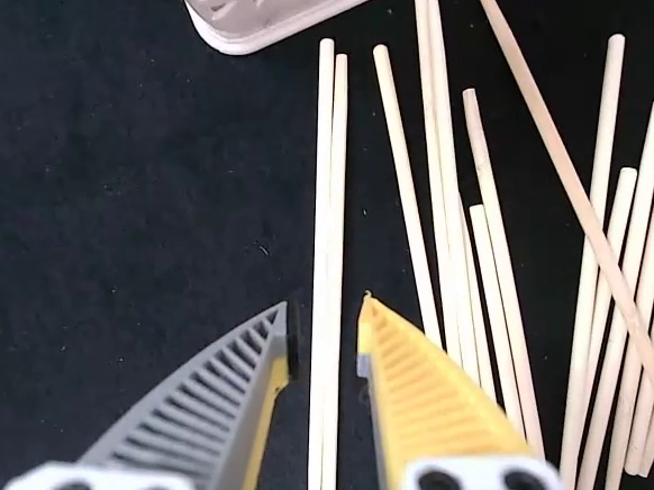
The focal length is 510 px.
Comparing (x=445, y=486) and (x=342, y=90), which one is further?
(x=342, y=90)

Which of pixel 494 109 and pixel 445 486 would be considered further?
pixel 494 109

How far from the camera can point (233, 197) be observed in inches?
8.02

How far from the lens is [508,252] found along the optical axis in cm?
19.9

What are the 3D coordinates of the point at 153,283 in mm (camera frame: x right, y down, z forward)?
(-70, 16, 207)

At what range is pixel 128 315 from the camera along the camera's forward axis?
0.21 metres

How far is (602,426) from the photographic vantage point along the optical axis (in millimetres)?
198

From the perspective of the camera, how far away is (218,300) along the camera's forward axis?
206mm

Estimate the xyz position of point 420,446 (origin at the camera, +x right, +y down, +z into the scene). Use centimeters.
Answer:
(1.5, 3.3, 8.5)

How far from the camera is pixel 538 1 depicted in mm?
194

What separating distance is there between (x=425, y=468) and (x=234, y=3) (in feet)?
0.52

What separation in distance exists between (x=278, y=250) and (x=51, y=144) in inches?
4.03

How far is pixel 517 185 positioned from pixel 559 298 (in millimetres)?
46

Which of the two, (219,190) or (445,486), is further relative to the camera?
(219,190)

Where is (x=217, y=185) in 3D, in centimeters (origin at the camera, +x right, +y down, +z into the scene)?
(-4.4, -2.4, 20.4)

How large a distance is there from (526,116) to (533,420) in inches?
4.60

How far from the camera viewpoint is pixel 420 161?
199 mm

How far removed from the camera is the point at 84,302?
0.685ft

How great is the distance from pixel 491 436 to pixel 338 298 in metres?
0.12

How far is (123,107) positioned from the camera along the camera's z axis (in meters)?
0.20

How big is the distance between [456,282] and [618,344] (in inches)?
2.54
